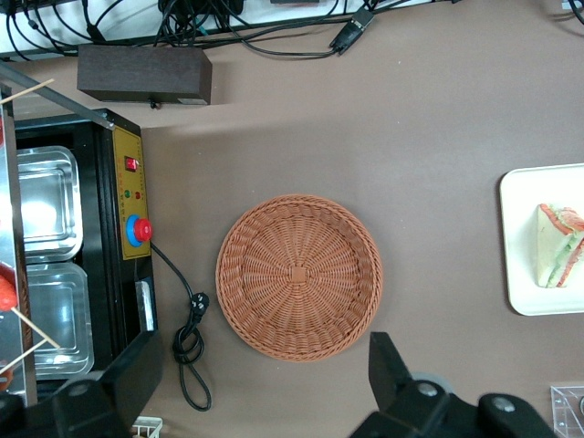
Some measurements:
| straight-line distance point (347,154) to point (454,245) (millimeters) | 261 |
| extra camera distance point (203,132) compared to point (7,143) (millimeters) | 289 |
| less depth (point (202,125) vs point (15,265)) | point (15,265) |
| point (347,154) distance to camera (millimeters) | 666 |
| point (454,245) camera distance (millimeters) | 651 |
